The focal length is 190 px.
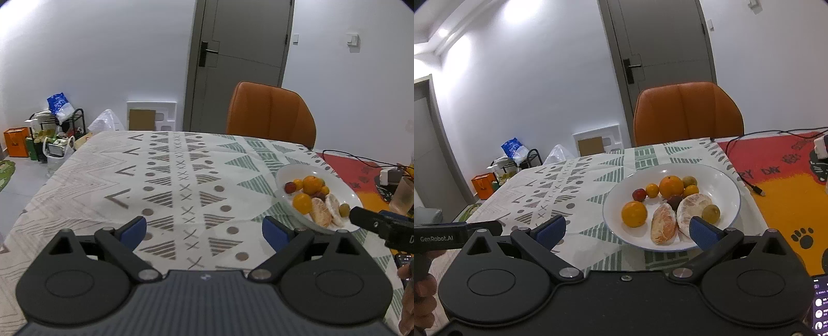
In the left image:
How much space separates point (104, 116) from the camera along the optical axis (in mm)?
1433

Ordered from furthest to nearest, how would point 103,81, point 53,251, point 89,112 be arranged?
point 89,112, point 103,81, point 53,251

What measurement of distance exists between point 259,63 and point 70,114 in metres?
1.811

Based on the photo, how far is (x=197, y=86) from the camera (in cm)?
158.8

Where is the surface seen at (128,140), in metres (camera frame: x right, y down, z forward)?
(-0.208, -0.087, 0.483)

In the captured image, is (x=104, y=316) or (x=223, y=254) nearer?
(x=104, y=316)

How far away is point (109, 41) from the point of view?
4.076 ft

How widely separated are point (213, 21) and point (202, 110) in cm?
85.0

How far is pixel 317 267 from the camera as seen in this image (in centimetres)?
5.7

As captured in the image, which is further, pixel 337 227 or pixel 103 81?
pixel 103 81

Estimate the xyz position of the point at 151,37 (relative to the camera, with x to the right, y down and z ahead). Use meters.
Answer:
(-0.463, -1.152, 1.292)

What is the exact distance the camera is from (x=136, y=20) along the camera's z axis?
46.53 inches

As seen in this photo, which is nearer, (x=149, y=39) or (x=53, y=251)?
(x=53, y=251)

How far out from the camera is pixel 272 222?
124 millimetres

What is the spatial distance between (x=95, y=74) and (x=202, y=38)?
1011 mm

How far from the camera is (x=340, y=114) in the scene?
939 mm

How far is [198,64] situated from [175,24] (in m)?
0.435

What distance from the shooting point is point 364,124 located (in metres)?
0.755

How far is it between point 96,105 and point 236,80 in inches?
52.38

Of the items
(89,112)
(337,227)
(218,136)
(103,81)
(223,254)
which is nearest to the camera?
(223,254)

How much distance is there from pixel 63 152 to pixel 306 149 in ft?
5.539

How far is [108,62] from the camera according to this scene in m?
1.349

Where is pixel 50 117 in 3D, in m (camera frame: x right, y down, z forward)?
(-1.506, -0.536, 1.365)
